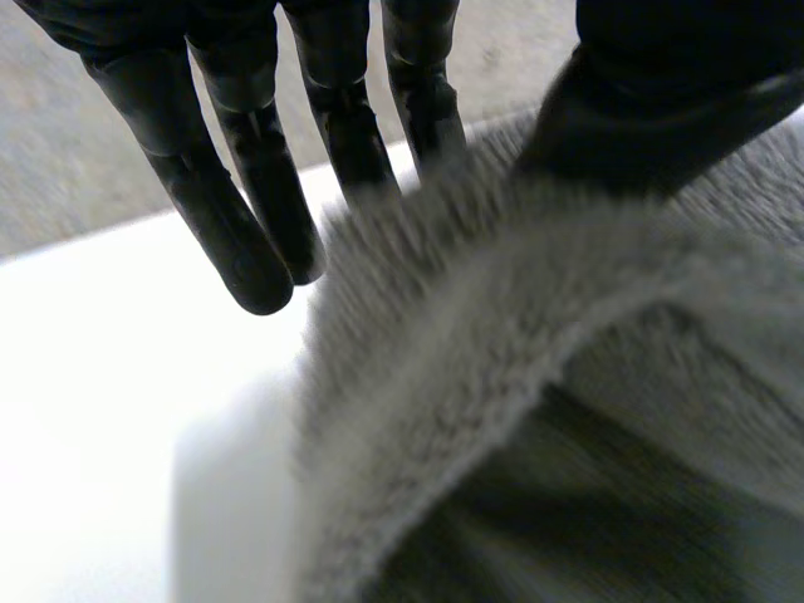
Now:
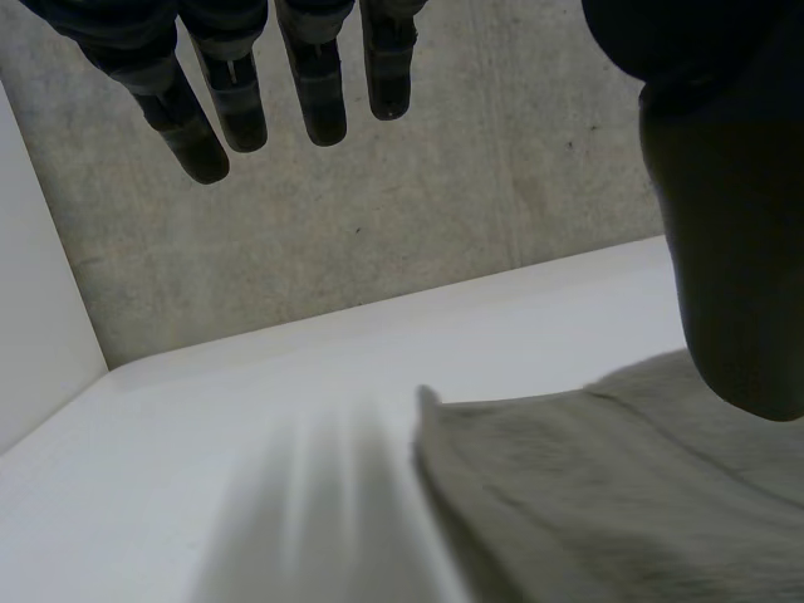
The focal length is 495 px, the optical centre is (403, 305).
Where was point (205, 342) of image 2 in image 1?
out of view
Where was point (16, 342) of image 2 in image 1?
out of view
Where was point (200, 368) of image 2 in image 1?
out of view
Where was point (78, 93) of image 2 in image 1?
out of view
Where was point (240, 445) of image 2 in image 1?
out of view
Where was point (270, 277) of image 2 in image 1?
[37, 180]
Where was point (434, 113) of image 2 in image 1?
out of view
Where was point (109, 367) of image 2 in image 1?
out of view
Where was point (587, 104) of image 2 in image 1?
out of view
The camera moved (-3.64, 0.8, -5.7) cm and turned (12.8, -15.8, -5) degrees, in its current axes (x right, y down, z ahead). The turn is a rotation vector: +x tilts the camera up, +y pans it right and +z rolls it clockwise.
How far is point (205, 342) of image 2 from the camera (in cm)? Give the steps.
Same point in image 1: out of view, so can't triangulate
Depth ≈ 65.3 cm
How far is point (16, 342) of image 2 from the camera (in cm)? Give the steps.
Same point in image 1: out of view, so can't triangulate
Depth ≈ 48.5 cm
